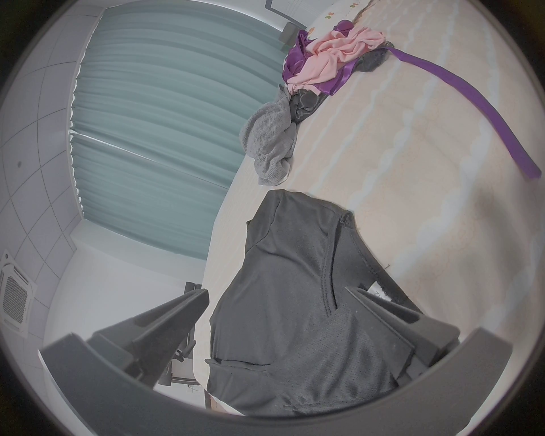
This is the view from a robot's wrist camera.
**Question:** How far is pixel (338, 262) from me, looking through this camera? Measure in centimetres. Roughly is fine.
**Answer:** Pixel (338, 262) sits about 14 centimetres away.

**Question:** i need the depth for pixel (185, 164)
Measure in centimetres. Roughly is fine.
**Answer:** Its depth is about 144 centimetres.

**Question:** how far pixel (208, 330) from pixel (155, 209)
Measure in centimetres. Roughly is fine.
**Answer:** The distance is about 191 centimetres.

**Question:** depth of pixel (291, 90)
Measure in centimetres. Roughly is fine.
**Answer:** It's roughly 32 centimetres from the lens.

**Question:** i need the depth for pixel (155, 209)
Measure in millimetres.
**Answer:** Roughly 1719 millimetres from the viewpoint.

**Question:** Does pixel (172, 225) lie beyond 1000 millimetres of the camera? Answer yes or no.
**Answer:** yes

